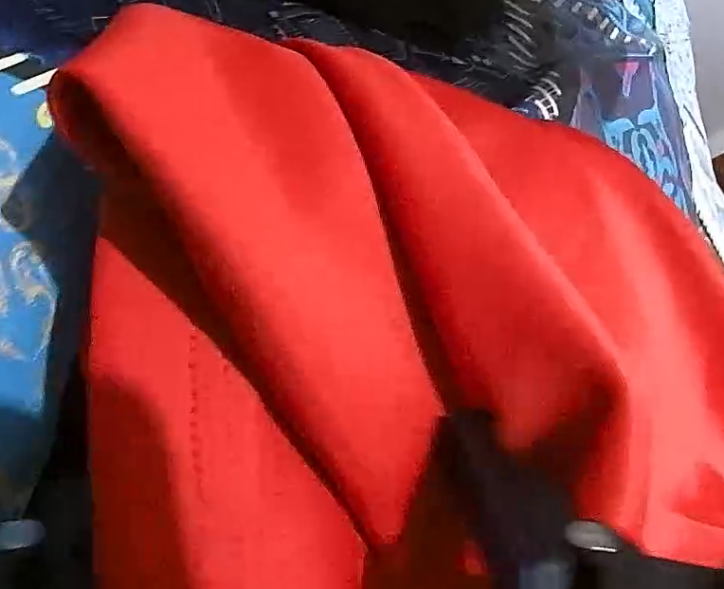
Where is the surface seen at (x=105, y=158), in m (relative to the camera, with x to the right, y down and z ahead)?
(-0.041, -0.022, 0.085)

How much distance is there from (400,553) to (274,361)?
0.125ft

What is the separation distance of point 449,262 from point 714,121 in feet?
7.71

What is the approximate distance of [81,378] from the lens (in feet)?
0.33

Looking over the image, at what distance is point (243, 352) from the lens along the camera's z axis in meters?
0.09

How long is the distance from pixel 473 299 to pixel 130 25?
7.6cm

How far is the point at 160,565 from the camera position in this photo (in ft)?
0.24

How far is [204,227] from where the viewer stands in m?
0.08

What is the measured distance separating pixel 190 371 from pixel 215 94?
4.5 centimetres

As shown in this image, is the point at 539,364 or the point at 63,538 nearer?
the point at 63,538

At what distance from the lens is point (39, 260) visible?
0.313 ft

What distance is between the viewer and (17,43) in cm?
9.8

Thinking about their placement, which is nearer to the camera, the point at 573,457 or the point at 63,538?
the point at 63,538

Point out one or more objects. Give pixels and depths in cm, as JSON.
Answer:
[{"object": "large red garment", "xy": [399, 270], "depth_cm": 10.2}]

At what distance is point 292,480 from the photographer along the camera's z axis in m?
0.09

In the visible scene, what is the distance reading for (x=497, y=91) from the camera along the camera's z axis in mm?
182

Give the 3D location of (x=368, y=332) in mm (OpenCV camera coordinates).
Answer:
(1, 6, 95)
